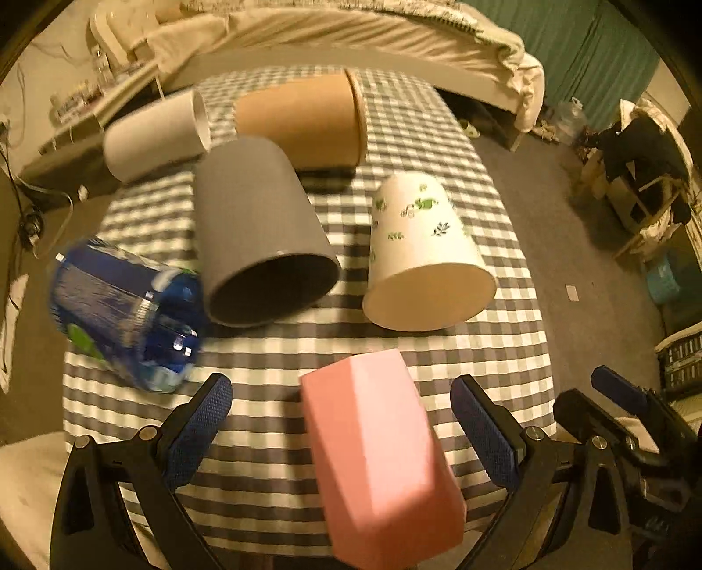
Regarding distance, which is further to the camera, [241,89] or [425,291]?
[241,89]

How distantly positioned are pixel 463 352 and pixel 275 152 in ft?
0.557

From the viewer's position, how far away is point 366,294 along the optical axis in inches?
5.06

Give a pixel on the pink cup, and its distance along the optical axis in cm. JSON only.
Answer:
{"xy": [381, 455], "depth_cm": 9.0}

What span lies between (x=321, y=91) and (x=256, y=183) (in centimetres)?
9.0

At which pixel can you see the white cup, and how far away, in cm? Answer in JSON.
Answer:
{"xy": [422, 236], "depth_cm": 11.6}

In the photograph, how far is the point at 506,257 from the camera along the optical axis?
19.4cm

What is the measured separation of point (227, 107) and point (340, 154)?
211 millimetres

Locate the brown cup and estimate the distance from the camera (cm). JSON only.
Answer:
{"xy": [302, 123], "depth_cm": 14.7}

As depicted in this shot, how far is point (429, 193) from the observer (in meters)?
0.136

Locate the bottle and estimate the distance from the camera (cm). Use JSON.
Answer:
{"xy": [122, 315], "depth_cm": 8.8}

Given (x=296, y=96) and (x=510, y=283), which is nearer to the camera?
(x=296, y=96)

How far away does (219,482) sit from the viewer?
11.8 cm

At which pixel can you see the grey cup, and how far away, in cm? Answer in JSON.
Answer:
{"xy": [258, 233], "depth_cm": 10.5}

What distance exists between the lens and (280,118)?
14.3 cm

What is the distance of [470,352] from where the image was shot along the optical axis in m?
0.161

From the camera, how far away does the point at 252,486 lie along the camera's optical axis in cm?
12.0

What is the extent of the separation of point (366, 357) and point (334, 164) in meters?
0.147

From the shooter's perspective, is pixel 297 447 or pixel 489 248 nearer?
pixel 297 447

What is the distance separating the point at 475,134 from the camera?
3.632 ft

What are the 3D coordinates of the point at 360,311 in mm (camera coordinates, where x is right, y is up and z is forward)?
(12, -7, 166)

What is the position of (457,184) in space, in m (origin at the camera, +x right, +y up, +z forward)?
(0.110, 0.109, 0.220)
